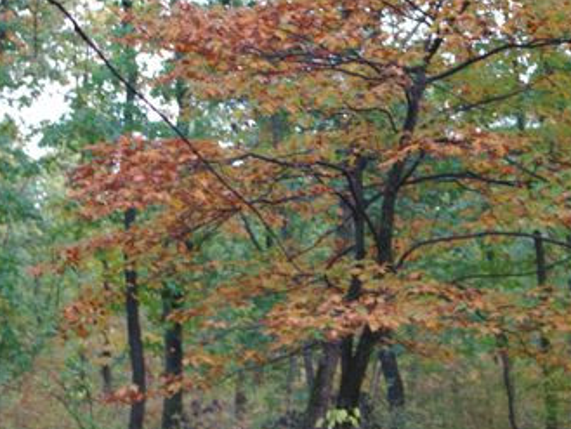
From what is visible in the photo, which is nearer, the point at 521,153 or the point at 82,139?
the point at 521,153

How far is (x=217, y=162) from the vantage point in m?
10.2

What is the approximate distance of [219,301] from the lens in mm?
10723

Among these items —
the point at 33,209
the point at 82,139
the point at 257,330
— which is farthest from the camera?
the point at 33,209

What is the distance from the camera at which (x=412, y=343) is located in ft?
36.7

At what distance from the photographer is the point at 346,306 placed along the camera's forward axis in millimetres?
8907

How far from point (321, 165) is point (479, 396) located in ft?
17.4

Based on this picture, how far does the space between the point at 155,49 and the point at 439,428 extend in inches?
237

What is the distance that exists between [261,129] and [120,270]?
3.63 m

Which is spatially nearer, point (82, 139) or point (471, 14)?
point (471, 14)

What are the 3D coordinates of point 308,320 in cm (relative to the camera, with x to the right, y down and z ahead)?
(18, 85, 853)

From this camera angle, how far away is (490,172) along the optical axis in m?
10.5

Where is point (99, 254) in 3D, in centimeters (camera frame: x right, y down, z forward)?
(-197, 43, 1149)

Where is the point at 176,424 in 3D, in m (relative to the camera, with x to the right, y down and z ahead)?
(-1.53, 2.95, 14.99)

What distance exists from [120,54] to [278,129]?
2.65m

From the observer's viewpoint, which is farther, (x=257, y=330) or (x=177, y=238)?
(x=257, y=330)

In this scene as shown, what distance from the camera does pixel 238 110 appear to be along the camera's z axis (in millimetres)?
12163

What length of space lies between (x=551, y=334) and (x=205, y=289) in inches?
178

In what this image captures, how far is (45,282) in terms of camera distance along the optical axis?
35.0m

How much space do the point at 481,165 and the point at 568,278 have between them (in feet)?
25.3

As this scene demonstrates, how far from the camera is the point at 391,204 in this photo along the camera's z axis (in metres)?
10.6

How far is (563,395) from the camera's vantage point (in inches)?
441

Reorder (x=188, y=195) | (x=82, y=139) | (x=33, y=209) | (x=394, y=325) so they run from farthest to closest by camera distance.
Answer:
(x=33, y=209)
(x=82, y=139)
(x=188, y=195)
(x=394, y=325)
